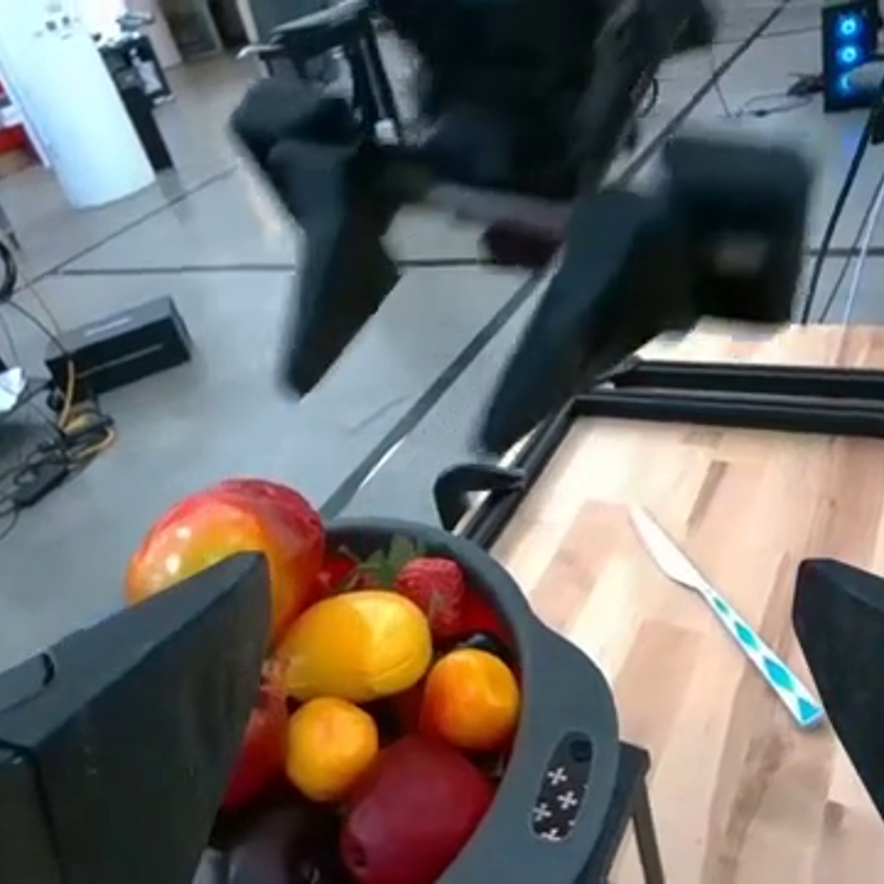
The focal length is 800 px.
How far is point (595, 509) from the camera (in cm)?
64.8
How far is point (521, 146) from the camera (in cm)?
23.5
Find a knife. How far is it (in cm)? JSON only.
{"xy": [661, 548], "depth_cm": 59.2}
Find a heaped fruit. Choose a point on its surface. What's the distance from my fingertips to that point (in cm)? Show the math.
Where the fingertips would meet: pixel (537, 588), depth ≈ 11.0 cm
Heaped fruit: pixel (470, 708), depth ≈ 24.9 cm
Forward = object depth - fingertip depth = 24.9 - 11.0 = 13.9 cm
Right of the fingertips ≈ -0.8 cm
Down from the fingertips ≈ 6.2 cm
Straight-line distance = sqrt(forward^2 + right^2 + down^2) = sqrt(13.9^2 + (-0.8)^2 + 6.2^2) = 15.2 cm
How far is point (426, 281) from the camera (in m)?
3.352
